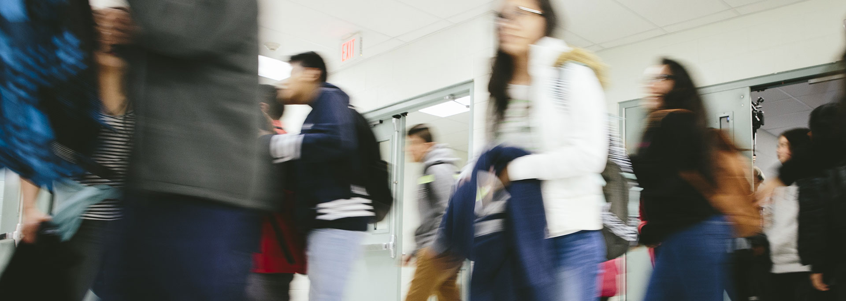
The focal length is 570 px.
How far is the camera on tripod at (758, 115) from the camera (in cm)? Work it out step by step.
Edges: (758, 97), (758, 129)
Actual size: about 30.1 cm
Size in the image = 129 - 97 = 32 px
Distance from the camera = focal length * actual size / size in the image = 570 * 30.1 / 32 = 536.2 cm
